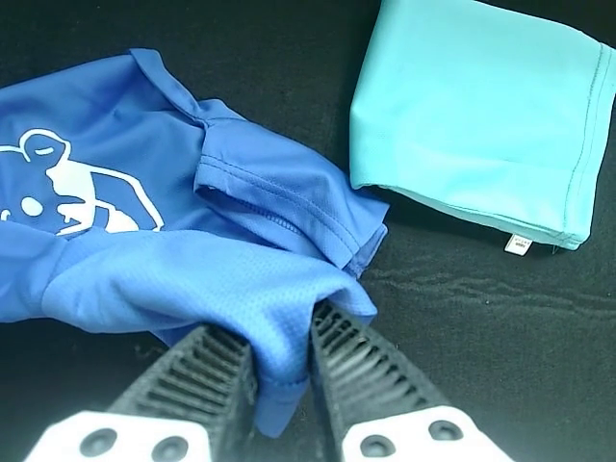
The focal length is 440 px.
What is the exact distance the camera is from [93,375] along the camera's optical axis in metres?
0.26

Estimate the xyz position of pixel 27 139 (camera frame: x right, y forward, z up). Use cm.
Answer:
(-16.1, 25.7, 5.0)

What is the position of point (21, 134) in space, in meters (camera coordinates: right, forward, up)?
(-0.165, 0.256, 0.053)

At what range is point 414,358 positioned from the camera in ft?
0.92

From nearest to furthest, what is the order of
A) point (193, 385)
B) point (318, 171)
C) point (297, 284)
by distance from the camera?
point (193, 385)
point (297, 284)
point (318, 171)

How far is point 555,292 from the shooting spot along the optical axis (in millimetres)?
301

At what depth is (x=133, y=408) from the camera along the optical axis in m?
0.08

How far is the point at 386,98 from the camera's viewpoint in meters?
0.28

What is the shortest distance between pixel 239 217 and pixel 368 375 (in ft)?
0.59

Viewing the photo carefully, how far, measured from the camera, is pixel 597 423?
29.1cm

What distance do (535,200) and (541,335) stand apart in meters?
0.09

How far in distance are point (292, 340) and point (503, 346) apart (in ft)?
0.75

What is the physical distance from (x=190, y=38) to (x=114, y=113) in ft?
0.24

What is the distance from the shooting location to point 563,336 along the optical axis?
11.68 inches

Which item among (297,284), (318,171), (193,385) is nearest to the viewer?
(193,385)

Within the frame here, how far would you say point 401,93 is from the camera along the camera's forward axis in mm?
282

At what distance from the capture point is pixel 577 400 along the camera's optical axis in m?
0.29

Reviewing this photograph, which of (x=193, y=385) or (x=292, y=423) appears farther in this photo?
(x=292, y=423)

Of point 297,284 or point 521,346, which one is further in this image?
point 521,346

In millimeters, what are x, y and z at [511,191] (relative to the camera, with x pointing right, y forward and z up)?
(132, 280, 21)

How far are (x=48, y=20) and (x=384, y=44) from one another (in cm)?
21.8

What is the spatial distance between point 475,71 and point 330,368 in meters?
0.26
